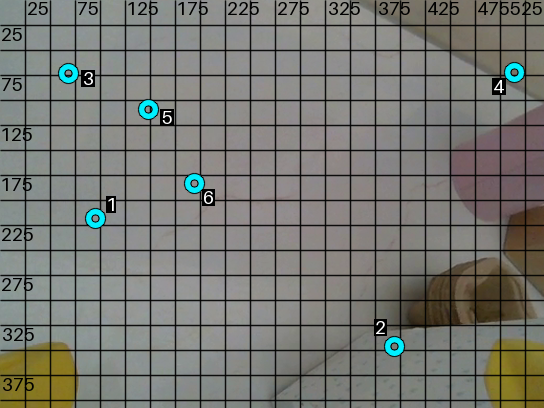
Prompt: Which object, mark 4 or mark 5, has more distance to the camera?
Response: Mark 4

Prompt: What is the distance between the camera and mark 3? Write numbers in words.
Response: Thirty centimetres

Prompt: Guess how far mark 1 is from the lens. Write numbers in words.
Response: Twenty-seven centimetres

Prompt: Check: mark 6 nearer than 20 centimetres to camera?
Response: No

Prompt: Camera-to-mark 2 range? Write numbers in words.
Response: Twenty-eight centimetres

